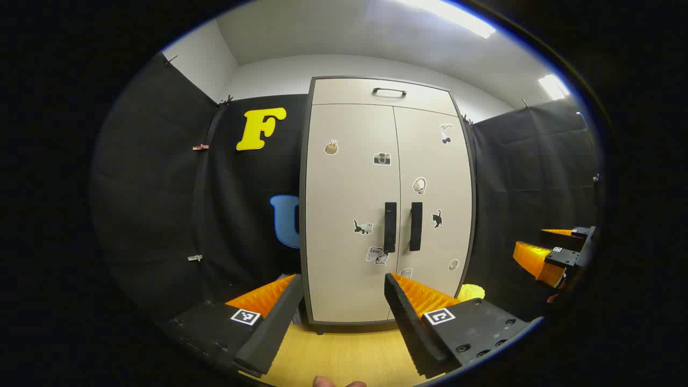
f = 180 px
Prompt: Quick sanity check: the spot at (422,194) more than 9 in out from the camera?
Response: Yes

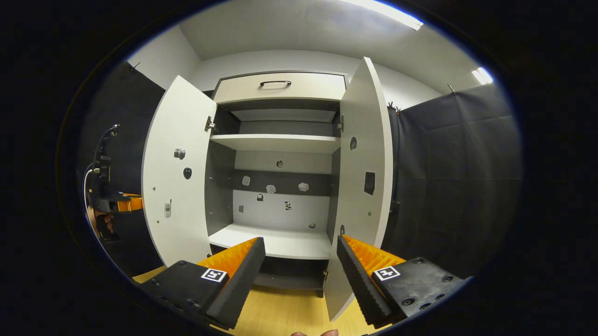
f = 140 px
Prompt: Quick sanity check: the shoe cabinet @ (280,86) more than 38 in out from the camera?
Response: No

